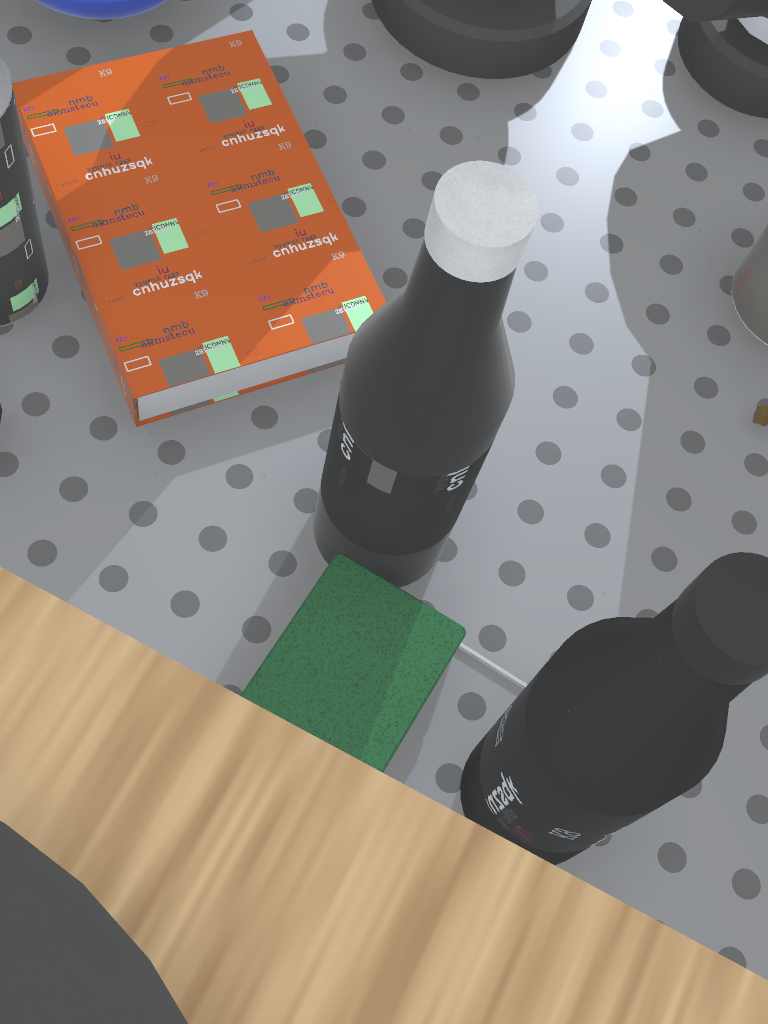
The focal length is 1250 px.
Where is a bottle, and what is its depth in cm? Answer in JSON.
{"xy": [427, 382], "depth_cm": 40.3}
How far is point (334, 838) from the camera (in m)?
0.21
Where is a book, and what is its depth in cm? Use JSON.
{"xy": [196, 223], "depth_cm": 58.1}
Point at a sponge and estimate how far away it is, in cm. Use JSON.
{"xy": [356, 662], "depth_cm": 50.5}
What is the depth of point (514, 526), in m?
0.57
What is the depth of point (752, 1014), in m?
0.20
